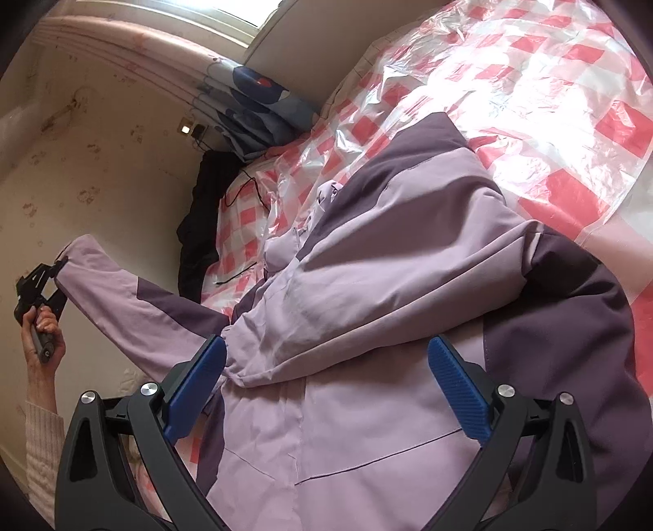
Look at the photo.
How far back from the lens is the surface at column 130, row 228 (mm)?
923 millimetres
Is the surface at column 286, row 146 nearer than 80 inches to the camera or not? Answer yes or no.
Yes
